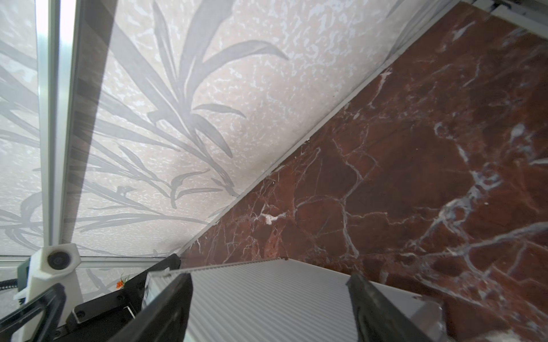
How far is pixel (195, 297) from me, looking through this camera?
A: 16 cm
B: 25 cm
A

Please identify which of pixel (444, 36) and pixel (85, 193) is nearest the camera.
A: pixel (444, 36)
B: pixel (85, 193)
A

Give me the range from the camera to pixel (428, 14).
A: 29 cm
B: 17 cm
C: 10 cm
A

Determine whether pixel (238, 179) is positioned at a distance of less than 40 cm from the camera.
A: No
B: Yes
A

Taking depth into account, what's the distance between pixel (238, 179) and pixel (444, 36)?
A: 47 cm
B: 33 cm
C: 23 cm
A

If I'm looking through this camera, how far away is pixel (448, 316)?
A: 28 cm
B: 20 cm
B

